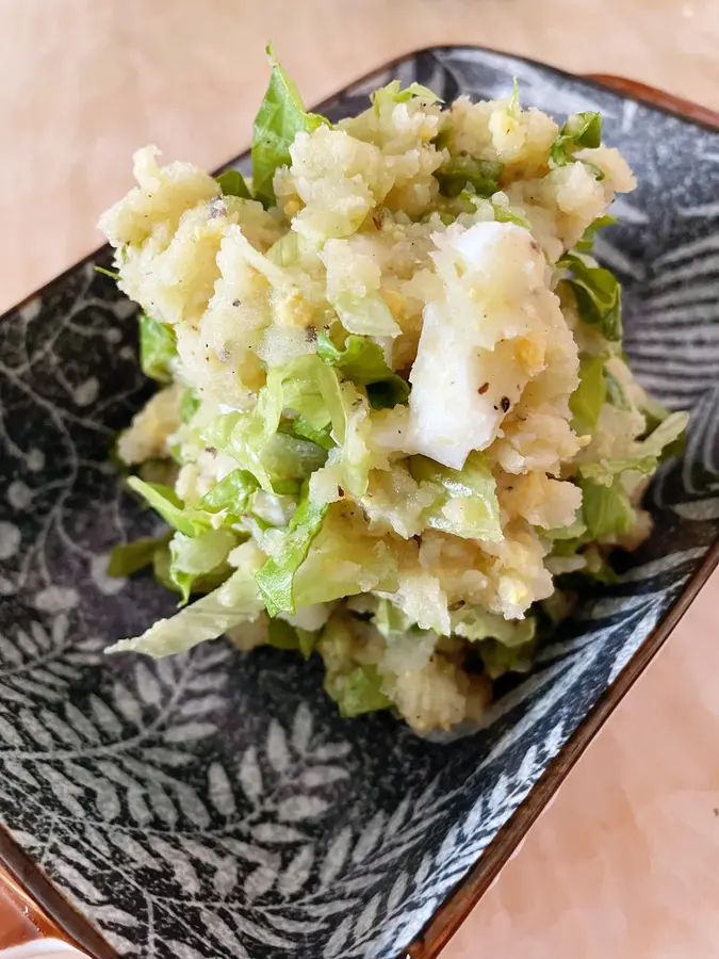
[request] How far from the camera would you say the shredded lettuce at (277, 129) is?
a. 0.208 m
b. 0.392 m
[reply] a.
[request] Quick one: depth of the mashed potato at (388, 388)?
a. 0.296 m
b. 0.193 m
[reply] b.
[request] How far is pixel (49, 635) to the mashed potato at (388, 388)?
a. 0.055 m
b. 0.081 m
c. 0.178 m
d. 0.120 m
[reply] b.
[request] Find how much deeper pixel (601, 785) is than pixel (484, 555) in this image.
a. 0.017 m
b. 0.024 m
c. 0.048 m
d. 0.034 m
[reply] c.
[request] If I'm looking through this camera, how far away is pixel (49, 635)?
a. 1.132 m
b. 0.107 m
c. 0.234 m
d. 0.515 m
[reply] c.
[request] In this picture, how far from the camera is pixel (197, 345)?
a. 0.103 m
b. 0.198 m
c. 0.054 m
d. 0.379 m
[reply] b.
